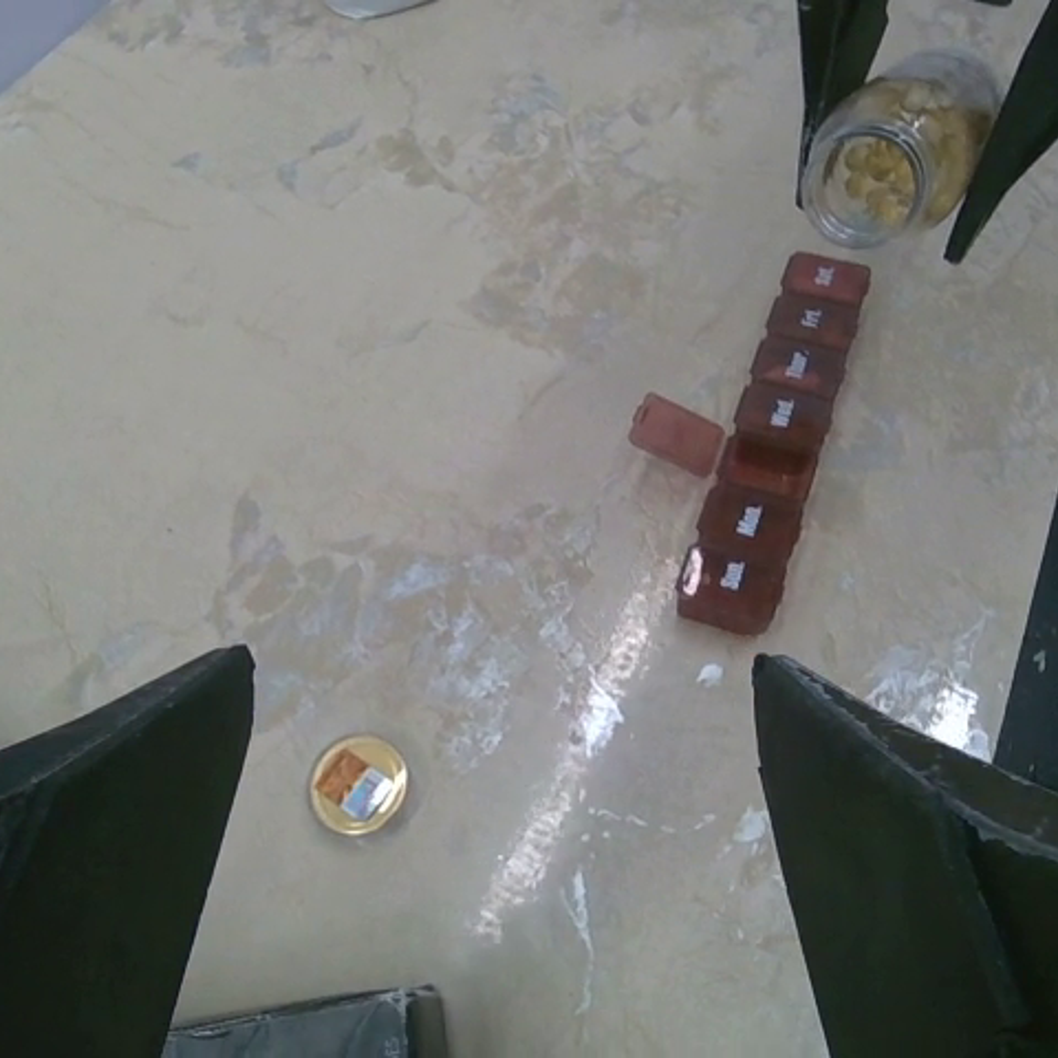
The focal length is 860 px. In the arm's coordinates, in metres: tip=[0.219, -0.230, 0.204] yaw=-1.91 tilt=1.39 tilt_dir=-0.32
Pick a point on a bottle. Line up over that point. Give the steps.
Bottle: at (893, 155)
Spot straight below the gripper: (587, 877)
Offset right in the image ≈ 0.110 m
Offset up in the image ≈ 0.175 m
Image right, in the arm's axes = (cos(yaw), sin(yaw)) = (cos(-1.91), sin(-1.91)) = (-0.333, -0.943)
Image up, in the arm's axes = (-sin(yaw), cos(yaw)) = (0.943, -0.333)
Move = offset right · image right + offset up · image up = 0.110 · (-0.333, -0.943) + 0.175 · (0.943, -0.333) = (0.128, -0.162) m
Target = tip + move = (0.219, -0.230) + (0.128, -0.162) = (0.347, -0.392) m
Length of the move = √(0.128² + (-0.162)²) = 0.206 m
Lined up already (within 0.02 m)? 0.206 ≥ 0.02, so no
